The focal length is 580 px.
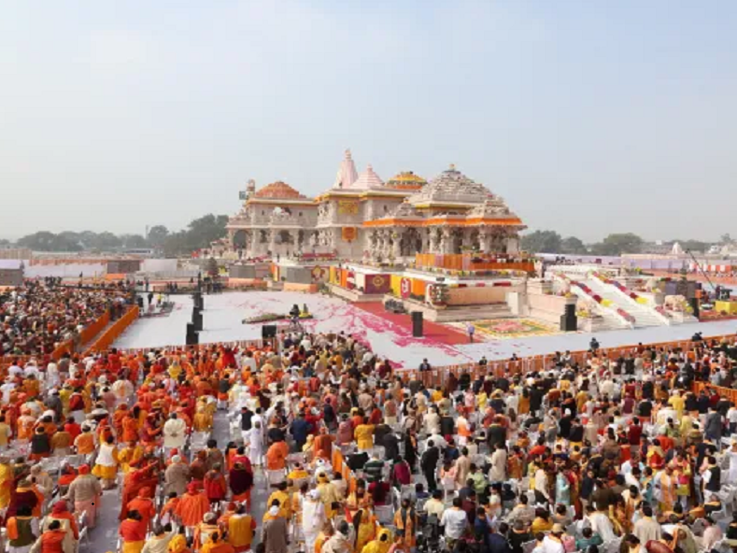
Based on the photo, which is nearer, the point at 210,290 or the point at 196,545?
the point at 196,545

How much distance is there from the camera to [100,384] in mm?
13957

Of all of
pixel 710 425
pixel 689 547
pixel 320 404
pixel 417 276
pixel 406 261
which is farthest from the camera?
pixel 406 261

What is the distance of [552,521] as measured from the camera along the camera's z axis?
7.31 m

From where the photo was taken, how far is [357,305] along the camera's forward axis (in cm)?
3652

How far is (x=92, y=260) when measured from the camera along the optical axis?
244ft

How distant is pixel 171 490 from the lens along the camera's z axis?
844cm

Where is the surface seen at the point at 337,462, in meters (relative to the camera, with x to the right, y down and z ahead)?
(-0.50, 3.16, 9.90)

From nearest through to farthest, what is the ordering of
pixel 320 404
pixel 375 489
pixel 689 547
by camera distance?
pixel 689 547, pixel 375 489, pixel 320 404

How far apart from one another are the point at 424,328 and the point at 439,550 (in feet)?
66.0

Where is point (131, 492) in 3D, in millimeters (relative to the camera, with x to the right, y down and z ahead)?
(-3215, 2960, 8293)

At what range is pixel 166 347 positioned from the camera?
2020 cm

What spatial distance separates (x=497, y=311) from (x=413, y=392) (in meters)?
17.8

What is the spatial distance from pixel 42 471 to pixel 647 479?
8.77m

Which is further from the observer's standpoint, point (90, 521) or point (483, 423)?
point (483, 423)

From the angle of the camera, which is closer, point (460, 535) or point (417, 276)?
point (460, 535)

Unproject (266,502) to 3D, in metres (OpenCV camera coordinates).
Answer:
(-1.62, 3.64, 9.55)

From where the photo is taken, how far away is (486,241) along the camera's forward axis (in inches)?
1499

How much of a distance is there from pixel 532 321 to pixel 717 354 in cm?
1225

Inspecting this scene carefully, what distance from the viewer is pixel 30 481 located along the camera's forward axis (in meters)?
8.12

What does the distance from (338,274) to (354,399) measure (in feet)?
106

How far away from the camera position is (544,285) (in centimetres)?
2937

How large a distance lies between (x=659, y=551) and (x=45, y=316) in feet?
80.8
